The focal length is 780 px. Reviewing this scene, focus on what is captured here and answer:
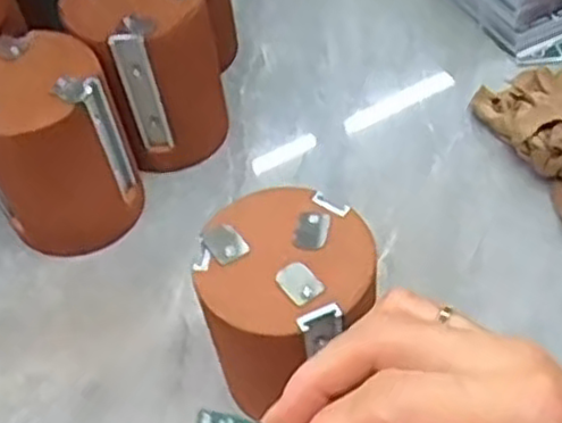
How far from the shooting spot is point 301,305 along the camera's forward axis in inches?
12.72

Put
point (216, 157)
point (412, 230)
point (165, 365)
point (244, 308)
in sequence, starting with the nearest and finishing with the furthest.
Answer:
point (244, 308), point (165, 365), point (412, 230), point (216, 157)

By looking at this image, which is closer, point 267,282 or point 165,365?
point 267,282

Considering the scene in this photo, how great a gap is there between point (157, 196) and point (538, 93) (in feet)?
0.827

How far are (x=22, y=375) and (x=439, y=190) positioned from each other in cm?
26.6

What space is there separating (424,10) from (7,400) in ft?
1.286

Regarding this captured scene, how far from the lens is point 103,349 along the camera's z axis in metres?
0.434

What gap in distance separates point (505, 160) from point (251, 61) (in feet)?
0.644

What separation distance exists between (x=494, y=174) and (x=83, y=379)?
0.274 metres

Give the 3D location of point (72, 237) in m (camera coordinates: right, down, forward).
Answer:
(-0.118, 0.016, 0.462)

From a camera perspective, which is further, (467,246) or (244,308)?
(467,246)

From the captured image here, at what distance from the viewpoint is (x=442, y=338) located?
24.7cm

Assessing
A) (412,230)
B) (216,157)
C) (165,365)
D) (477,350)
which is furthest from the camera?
(216,157)

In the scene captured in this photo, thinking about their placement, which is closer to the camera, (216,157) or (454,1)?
(216,157)

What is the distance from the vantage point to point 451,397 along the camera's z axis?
224mm

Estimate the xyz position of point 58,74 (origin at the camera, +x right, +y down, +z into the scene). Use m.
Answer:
(-0.112, -0.069, 0.425)

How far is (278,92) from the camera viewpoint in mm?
551

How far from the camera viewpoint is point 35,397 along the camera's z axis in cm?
42.0

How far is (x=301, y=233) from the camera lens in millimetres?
346

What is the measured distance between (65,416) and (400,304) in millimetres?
221

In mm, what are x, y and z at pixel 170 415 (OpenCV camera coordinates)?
(-57, 106, 404)

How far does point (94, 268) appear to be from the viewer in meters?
0.470

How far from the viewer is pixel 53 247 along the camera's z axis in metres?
0.475
